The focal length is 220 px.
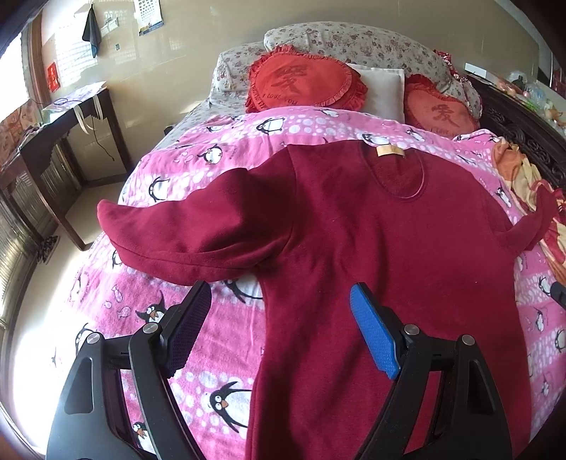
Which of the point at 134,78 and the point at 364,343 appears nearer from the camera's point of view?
the point at 364,343

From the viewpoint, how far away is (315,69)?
0.576 metres

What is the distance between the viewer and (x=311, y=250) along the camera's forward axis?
242mm

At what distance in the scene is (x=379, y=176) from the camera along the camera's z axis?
282 millimetres

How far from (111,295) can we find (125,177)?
176.8 cm

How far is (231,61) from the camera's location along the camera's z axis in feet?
2.292

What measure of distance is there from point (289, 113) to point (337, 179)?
194 millimetres

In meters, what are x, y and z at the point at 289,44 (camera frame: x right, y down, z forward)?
(0.037, -0.768, 0.649)

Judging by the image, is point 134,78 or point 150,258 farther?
point 134,78

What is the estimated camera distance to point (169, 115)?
3.862ft

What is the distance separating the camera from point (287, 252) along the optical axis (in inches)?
9.35

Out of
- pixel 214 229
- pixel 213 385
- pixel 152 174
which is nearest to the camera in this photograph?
pixel 213 385

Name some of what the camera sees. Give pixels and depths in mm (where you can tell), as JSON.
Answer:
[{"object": "pink penguin blanket", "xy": [198, 166], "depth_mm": 334}, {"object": "white pillow", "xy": [384, 88], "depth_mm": 616}, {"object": "dark wooden desk", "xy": [60, 134]}]

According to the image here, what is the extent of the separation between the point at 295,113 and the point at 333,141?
110mm

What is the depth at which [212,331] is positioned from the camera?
19.6cm

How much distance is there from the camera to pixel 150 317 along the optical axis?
193 mm

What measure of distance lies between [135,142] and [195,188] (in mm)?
1540

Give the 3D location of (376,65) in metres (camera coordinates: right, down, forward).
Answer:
(0.406, -0.696, 0.652)
